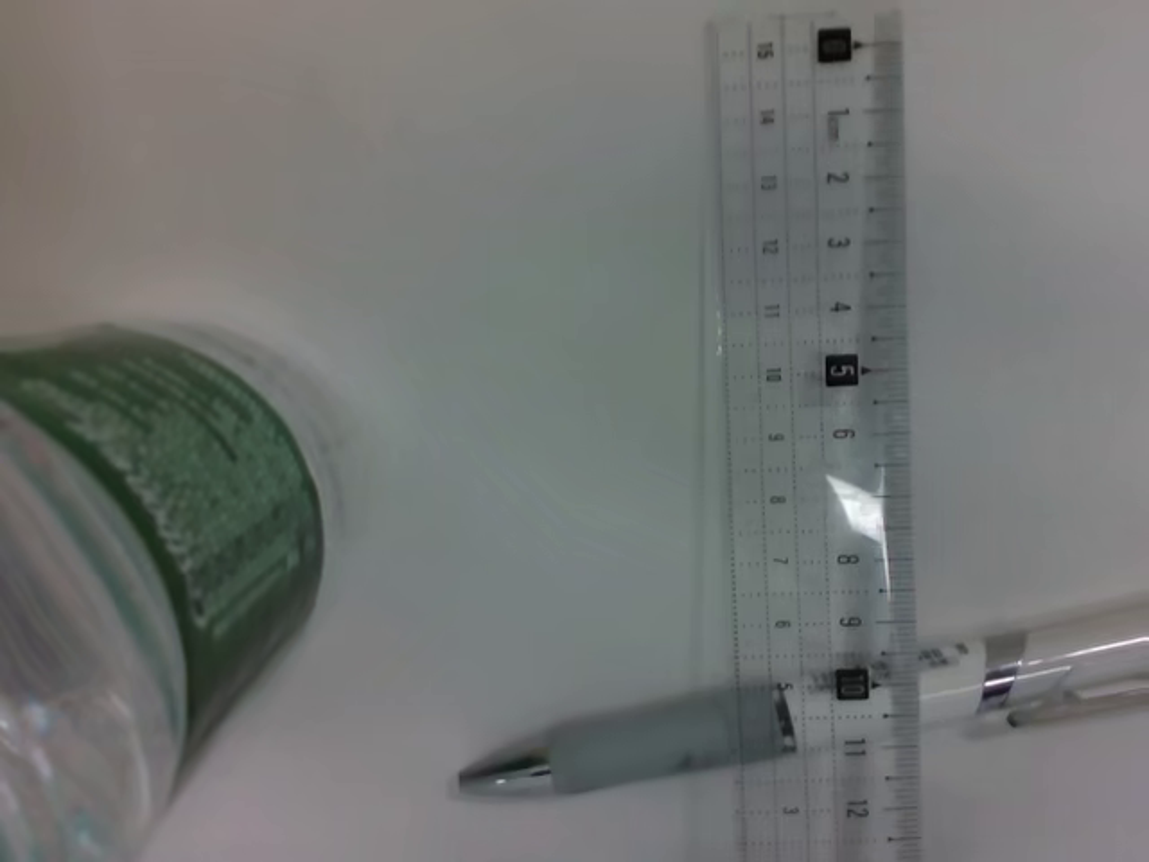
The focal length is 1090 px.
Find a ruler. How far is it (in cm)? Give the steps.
Position in the image: (812, 433)
Edge pixels: (725, 441), (908, 436)
Span in pixels = √((908 - 725)² + (441 - 436)²) = 183 px
True span ≈ 2.9 cm
Distance = focal length × true span / span in pixels = 1090 × 2.9 / 183 = 17.3 cm
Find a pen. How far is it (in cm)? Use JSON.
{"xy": [754, 728], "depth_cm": 18.4}
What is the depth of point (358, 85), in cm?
17.2
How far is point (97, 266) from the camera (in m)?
0.18
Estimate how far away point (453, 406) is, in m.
0.18
